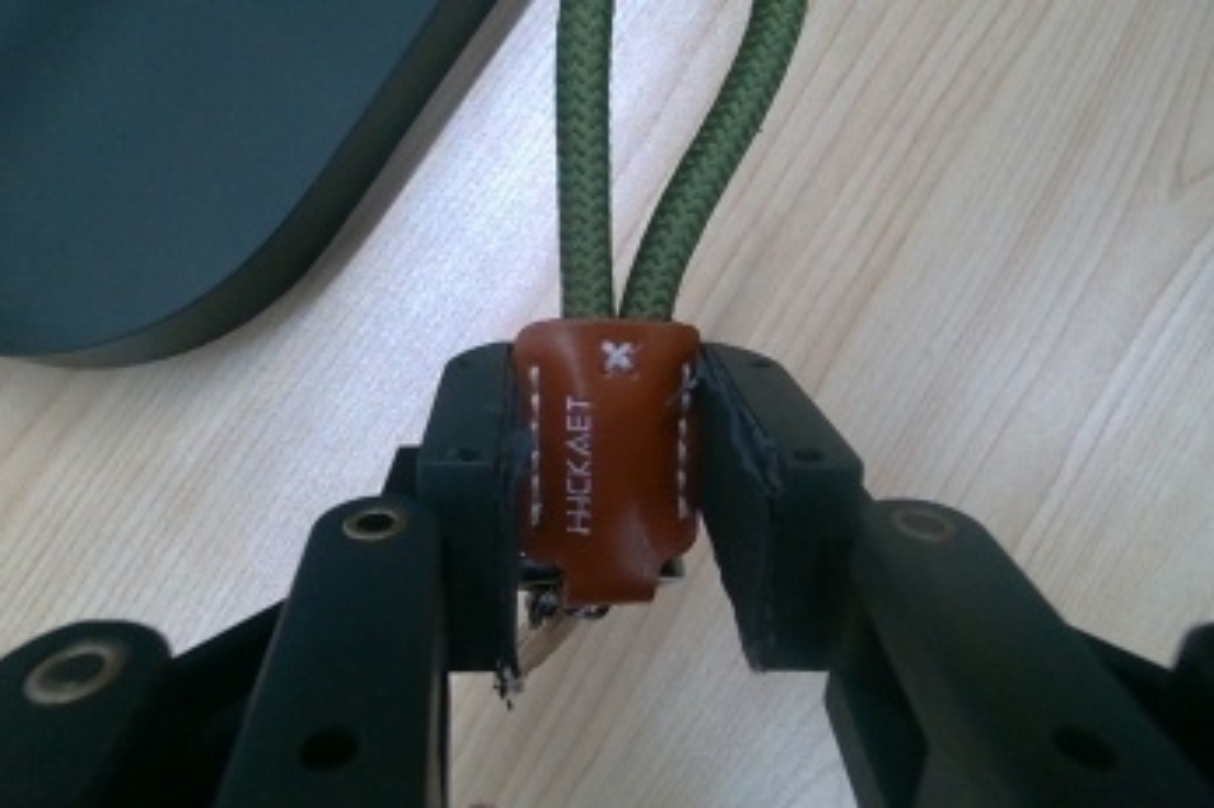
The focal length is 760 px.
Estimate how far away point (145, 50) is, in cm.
20.4
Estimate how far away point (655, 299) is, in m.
0.102
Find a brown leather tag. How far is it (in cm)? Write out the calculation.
Position in the image: (610, 463)
Endpoints: (605, 320), (605, 603)
Size in the image = 603 - 320 = 283 px
Actual size ≈ 3.6 cm
Distance from the camera = focal length * actual size / size in the image = 760 * 3.6 / 283 = 9.7 cm
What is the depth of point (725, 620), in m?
0.199
